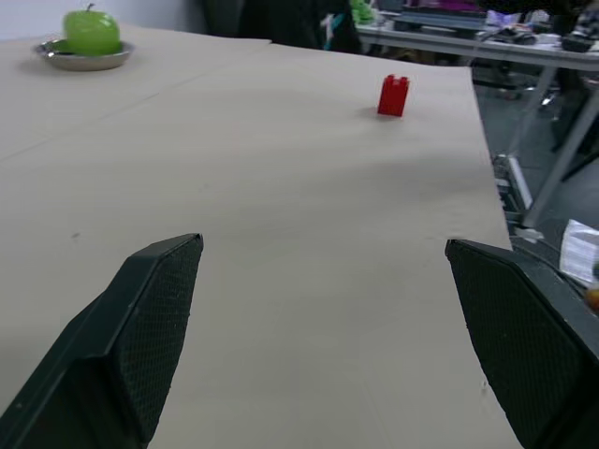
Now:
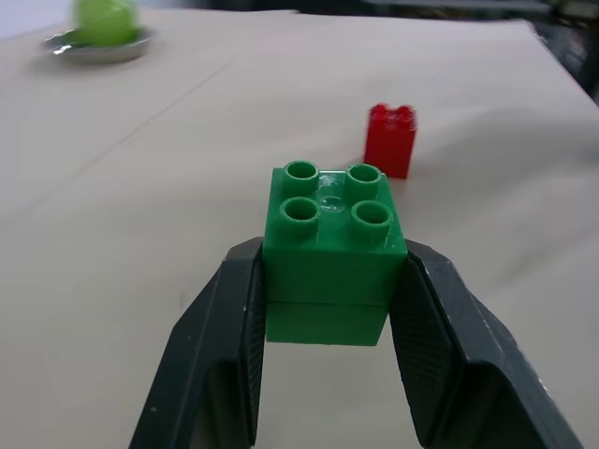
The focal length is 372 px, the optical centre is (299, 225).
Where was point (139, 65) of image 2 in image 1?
[116, 73]
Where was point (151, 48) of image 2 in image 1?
[129, 61]
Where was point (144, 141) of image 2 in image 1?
[100, 131]
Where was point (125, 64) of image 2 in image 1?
[104, 71]
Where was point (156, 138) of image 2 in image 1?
[110, 130]
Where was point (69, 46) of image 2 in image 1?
[57, 52]
